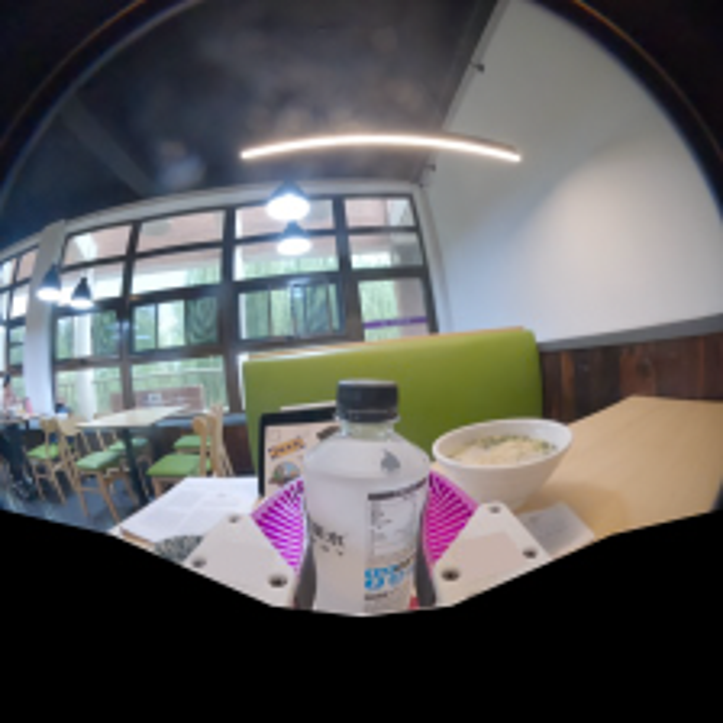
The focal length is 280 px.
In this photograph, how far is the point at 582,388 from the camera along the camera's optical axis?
0.862 metres

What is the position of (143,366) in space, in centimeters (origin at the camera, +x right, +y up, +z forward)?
(-244.6, -7.2, 242.2)

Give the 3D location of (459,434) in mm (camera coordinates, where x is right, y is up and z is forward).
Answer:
(146, -112, 400)

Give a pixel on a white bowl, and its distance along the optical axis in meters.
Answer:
(501, 453), 0.338 meters

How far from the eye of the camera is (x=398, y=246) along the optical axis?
124.91 inches

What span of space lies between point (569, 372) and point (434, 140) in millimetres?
1112

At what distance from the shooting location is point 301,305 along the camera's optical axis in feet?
9.640

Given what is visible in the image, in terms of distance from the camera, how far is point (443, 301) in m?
3.022

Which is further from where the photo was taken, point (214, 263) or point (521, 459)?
point (214, 263)

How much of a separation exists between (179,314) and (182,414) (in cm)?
108.1

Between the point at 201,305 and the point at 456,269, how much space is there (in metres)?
2.699

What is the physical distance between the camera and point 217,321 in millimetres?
2724

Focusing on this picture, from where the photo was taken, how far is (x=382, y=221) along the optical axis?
124.08 inches

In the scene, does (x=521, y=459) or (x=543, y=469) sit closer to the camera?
(x=543, y=469)

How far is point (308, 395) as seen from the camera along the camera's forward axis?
1050 millimetres

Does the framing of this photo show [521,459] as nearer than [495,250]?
Yes

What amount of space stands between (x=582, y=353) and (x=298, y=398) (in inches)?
44.75

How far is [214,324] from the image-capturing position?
106.85 inches

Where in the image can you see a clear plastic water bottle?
(363, 492)

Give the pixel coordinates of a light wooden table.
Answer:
(647, 469)
